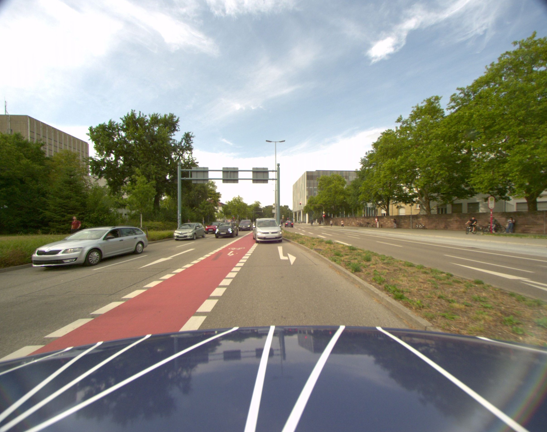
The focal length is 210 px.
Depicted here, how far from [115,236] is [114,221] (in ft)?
57.9

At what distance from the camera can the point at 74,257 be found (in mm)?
7141

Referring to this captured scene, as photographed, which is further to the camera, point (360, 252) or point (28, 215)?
point (28, 215)

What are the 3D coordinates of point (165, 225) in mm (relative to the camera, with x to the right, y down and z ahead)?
(-15756, 1454, 29998)

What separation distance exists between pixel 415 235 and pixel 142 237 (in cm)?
2517

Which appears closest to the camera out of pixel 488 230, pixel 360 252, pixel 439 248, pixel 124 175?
pixel 360 252

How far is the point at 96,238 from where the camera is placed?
30.4ft

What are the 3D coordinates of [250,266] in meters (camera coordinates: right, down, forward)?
(-0.85, 1.85, 7.52)

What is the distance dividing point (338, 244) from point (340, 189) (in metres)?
46.7

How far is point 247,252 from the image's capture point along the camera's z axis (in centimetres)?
1065

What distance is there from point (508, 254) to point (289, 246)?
37.8ft

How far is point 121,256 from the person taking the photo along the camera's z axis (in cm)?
918

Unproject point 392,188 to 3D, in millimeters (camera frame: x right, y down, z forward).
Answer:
(18725, -4335, 32839)

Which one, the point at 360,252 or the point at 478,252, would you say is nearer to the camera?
the point at 360,252

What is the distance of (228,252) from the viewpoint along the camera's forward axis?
1079 centimetres

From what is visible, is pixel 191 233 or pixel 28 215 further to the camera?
pixel 28 215

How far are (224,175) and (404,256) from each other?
18792 mm

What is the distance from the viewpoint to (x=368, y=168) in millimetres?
34698

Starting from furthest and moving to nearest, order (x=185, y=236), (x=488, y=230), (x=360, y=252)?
(x=488, y=230) > (x=185, y=236) > (x=360, y=252)

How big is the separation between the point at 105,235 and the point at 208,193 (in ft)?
135

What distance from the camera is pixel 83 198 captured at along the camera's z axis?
71.0 feet

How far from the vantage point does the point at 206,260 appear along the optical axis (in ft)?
28.8

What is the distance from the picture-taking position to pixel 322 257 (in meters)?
8.34
